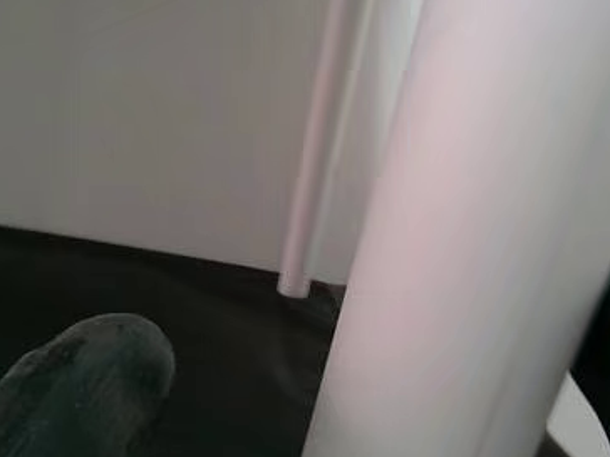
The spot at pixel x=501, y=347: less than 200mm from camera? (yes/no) Yes.
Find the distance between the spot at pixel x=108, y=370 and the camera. Roughly 80mm.
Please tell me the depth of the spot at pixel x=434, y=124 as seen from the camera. Roughly 77mm.
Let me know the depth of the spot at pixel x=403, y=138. Roughly 83mm.
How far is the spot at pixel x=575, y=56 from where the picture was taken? Roughly 68mm.
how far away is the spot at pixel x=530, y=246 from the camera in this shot Roughly 74mm.
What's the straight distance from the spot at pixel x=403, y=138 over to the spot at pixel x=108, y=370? Roughly 45mm.
